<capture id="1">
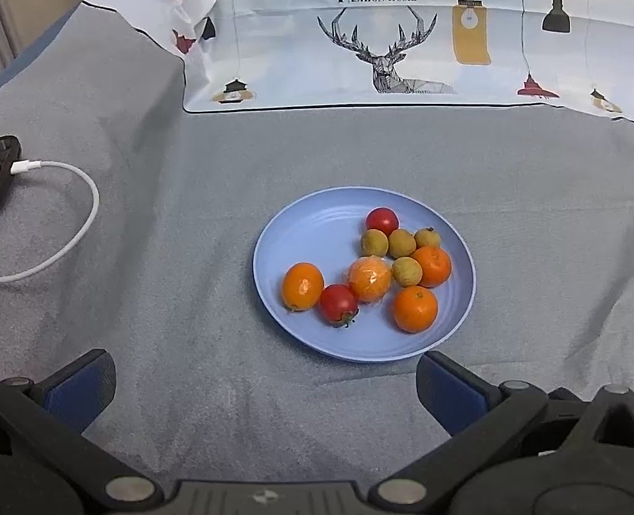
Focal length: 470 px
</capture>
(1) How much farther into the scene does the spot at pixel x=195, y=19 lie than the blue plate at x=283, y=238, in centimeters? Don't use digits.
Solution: Sixteen centimetres.
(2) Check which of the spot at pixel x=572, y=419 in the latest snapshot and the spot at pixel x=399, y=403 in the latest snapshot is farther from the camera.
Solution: The spot at pixel x=399, y=403 in the latest snapshot.
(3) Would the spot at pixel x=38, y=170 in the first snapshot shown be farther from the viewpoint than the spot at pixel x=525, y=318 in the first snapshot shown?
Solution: No.
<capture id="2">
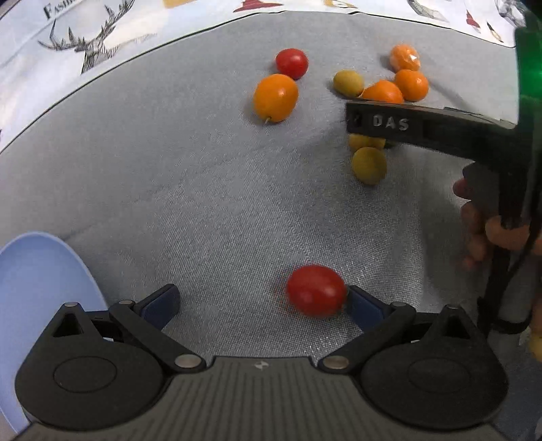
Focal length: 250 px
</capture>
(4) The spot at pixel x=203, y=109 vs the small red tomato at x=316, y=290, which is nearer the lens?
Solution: The small red tomato at x=316, y=290.
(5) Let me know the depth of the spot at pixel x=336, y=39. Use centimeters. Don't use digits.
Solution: Twenty-three centimetres.
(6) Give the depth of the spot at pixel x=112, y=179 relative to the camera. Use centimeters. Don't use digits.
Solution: Seventeen centimetres.
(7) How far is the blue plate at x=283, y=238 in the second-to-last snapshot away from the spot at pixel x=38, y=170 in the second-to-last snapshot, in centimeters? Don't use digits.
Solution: Twenty-three centimetres.
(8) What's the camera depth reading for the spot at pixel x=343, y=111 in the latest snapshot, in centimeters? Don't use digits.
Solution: Nineteen centimetres.
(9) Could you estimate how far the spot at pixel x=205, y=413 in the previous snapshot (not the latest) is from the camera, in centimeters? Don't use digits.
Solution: Thirty-two centimetres.
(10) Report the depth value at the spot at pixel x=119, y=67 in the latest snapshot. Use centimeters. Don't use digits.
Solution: Twenty-two centimetres.
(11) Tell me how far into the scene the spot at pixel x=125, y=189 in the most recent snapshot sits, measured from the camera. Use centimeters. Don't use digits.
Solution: Seventeen centimetres.
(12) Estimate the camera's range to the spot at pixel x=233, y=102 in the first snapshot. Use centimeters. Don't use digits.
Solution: Sixty-one centimetres.
